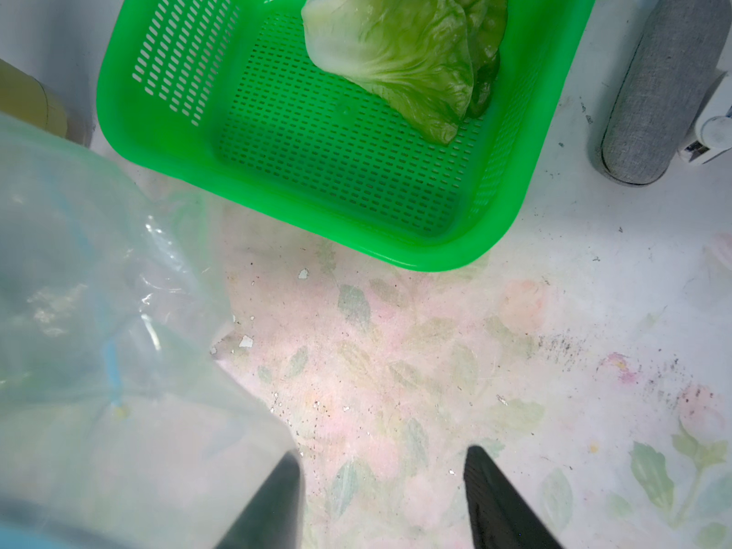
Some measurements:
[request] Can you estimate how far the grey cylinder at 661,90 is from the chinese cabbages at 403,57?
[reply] 0.209 m
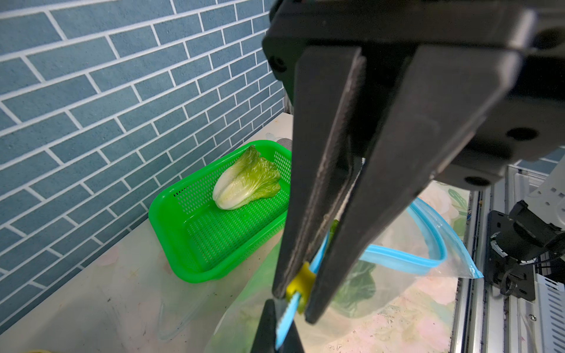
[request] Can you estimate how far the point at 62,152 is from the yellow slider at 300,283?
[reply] 0.520 m
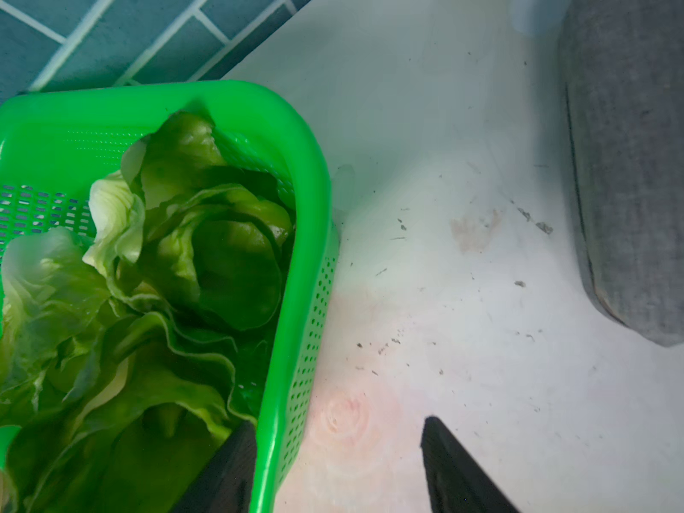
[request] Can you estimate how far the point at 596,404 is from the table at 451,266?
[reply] 0.098 m
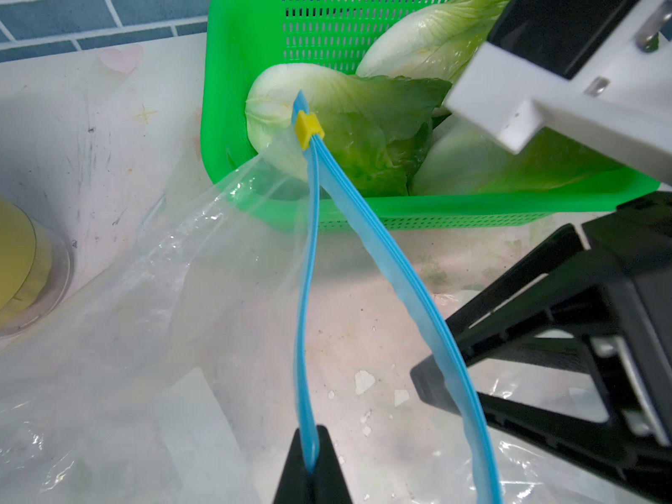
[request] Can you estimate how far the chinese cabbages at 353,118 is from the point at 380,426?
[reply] 0.237 m
